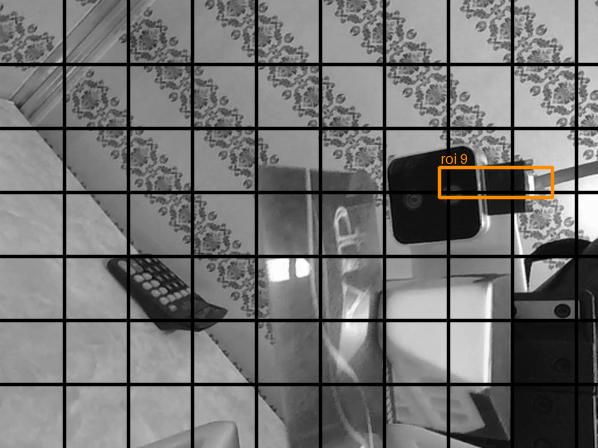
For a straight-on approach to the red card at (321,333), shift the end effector 0.2 centimeters right and 1.6 centimeters up.
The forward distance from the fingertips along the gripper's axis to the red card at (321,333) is 1.7 centimeters.
